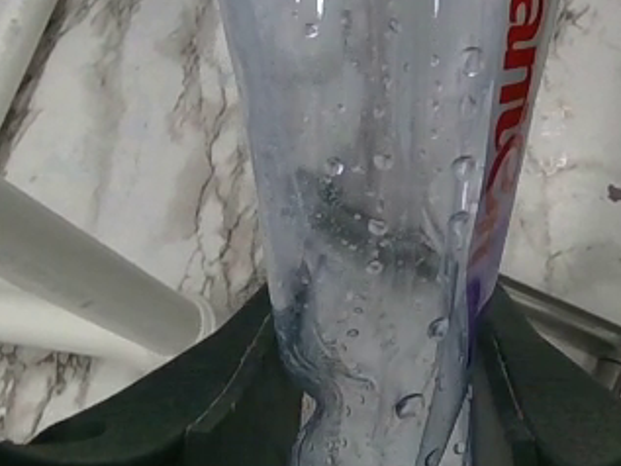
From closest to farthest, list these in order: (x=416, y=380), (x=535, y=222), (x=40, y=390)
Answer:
(x=416, y=380)
(x=535, y=222)
(x=40, y=390)

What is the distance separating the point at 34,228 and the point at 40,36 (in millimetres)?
294

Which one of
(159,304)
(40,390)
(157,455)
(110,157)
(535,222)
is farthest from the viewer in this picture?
(110,157)

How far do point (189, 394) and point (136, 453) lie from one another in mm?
24

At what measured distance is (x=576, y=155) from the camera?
35.5cm

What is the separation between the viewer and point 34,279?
0.249 m

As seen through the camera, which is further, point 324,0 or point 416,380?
point 416,380

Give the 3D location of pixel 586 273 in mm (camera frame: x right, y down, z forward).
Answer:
(124, 18, 334)

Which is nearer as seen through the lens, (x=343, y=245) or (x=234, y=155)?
(x=343, y=245)

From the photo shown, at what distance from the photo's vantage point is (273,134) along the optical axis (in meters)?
0.099

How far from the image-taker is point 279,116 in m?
0.097

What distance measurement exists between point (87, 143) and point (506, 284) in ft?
0.854

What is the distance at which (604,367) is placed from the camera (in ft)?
0.976

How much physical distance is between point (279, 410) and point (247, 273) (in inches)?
10.95

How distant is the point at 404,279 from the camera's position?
105mm

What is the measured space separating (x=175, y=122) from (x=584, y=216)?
0.231 m

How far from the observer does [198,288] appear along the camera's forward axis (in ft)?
1.307

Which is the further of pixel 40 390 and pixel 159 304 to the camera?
pixel 40 390

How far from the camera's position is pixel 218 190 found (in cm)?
41.6

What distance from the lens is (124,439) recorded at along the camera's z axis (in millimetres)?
75

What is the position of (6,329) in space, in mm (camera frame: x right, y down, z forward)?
(-145, 46, 397)

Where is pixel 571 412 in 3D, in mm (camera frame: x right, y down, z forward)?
(27, 19, 79)

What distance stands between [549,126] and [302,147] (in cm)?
29.6
